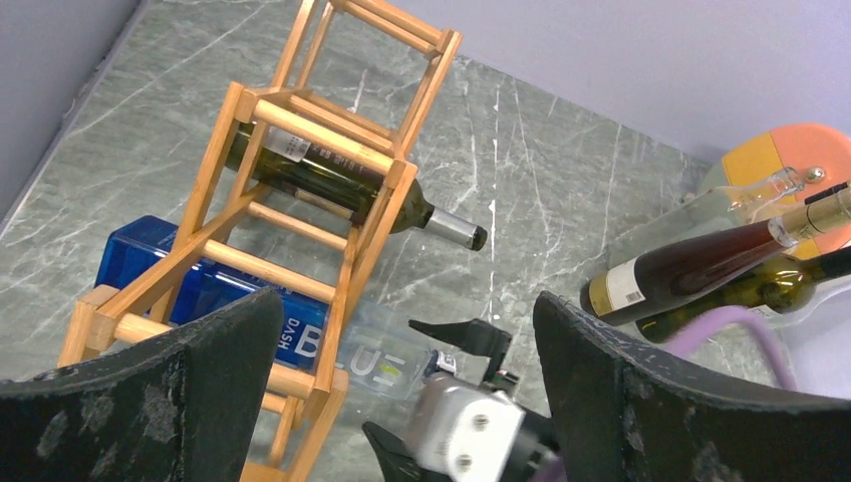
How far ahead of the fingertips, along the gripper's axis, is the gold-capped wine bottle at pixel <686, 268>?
20.3 centimeters
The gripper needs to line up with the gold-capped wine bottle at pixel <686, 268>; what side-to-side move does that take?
right: 29.6 centimeters
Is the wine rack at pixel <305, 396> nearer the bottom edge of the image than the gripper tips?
yes
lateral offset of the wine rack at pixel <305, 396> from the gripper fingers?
left: 5.4 centimeters
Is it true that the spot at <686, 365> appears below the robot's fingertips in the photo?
yes
